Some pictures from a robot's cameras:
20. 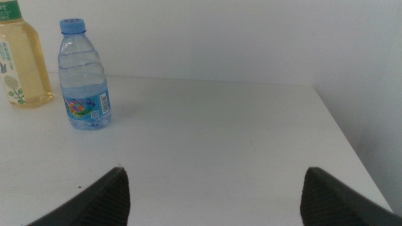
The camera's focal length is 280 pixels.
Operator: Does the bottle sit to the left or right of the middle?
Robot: left
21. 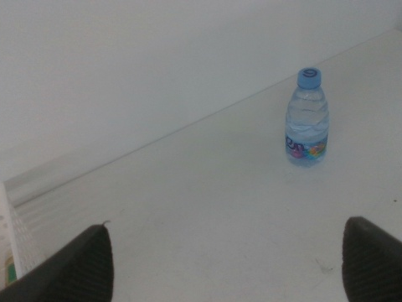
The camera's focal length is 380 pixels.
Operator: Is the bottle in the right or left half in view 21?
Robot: right
